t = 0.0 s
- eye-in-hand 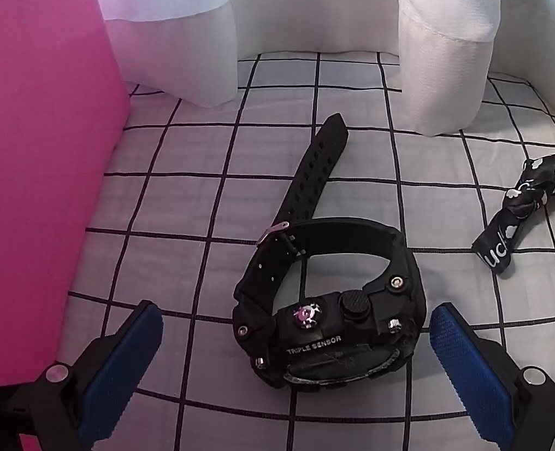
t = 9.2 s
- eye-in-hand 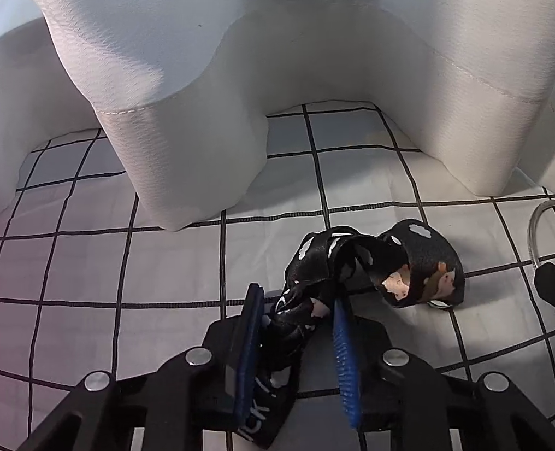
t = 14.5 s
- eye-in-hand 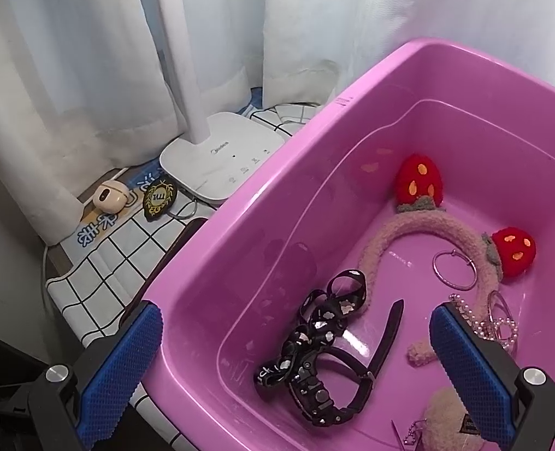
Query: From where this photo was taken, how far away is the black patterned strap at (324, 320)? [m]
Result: Roughly 0.276 metres from the viewpoint.
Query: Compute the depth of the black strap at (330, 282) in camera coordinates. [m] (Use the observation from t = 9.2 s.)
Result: 0.110 metres from the camera.
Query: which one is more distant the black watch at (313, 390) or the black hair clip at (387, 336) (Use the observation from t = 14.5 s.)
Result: The black hair clip is further.
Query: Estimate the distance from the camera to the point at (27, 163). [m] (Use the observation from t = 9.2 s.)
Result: Around 0.187 metres.
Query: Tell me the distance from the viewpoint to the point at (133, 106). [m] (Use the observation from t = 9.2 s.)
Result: 0.095 metres or so.
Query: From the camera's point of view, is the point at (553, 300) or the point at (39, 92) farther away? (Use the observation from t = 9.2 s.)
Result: The more distant is the point at (39, 92).
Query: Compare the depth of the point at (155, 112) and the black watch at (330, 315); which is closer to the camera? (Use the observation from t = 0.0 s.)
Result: The black watch at (330, 315) is closest.
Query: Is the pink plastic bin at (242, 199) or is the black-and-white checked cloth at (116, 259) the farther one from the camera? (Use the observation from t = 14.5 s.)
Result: The black-and-white checked cloth lies farther out.
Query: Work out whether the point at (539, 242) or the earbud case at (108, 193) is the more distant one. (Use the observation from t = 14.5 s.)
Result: My answer is the earbud case at (108, 193).
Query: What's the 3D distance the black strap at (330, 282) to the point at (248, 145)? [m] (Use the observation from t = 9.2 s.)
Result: Looks like 0.077 metres.
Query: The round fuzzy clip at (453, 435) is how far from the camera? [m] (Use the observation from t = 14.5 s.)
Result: 0.192 metres from the camera.
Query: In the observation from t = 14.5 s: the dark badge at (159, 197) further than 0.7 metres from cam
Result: no
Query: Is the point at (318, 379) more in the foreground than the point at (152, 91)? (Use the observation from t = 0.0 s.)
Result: yes
